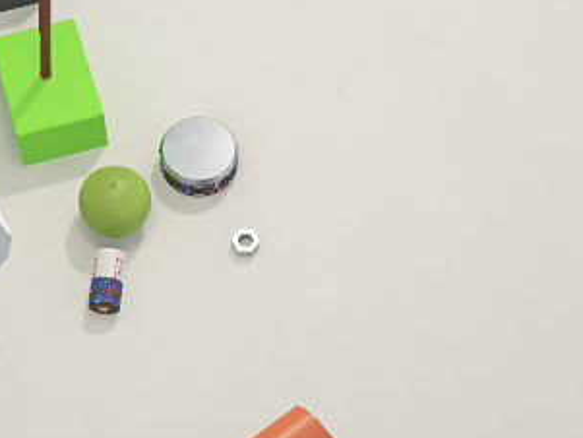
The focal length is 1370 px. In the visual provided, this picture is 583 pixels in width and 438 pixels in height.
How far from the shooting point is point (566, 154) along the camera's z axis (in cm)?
153.0

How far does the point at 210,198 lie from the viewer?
4.860ft

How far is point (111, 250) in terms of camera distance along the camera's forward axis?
1410 millimetres

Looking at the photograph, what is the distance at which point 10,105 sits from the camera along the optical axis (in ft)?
4.740

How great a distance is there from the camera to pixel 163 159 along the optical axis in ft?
4.796

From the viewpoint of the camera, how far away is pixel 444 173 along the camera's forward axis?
1.510 meters

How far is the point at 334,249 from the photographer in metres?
1.461

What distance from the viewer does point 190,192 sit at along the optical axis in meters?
1.470
